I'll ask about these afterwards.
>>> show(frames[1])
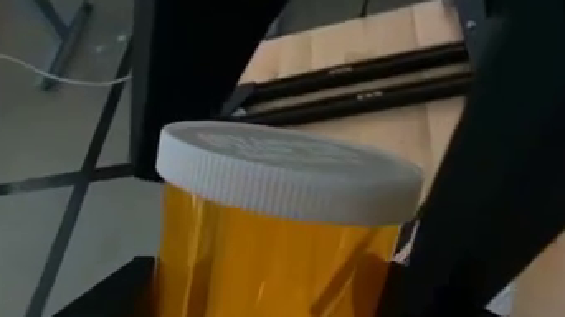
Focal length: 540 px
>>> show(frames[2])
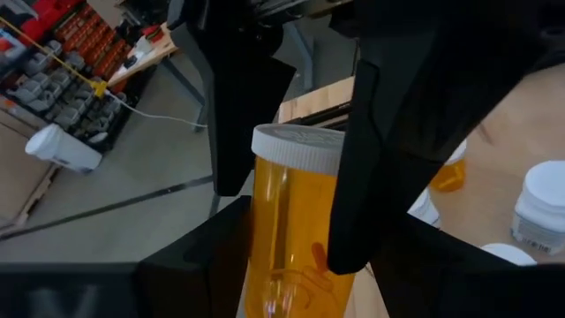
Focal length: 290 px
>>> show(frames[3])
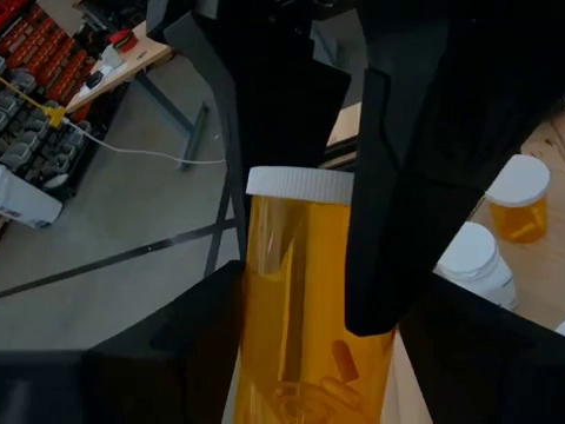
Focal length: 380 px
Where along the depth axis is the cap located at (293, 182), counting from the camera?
0.08 meters.
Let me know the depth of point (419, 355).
0.09 meters.
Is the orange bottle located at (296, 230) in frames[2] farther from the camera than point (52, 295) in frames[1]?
No.
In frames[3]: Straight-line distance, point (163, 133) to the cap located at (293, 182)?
3.63 meters.
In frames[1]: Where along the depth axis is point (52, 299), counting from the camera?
1.74 meters.
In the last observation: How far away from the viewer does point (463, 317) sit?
0.07 meters.
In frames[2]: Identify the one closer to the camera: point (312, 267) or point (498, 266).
Point (498, 266).
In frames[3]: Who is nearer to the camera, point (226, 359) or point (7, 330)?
Point (226, 359).
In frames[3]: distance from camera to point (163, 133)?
3.47 meters.
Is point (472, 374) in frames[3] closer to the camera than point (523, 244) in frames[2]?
Yes.
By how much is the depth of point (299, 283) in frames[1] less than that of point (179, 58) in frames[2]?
4.22 meters.
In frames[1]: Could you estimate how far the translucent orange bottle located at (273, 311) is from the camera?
0.08 meters.
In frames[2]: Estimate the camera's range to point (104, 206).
2.87 meters.
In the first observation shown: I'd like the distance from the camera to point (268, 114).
0.70 meters.
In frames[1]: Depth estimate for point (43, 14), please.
2.79 meters.
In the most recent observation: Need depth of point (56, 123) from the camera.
2.05 meters.
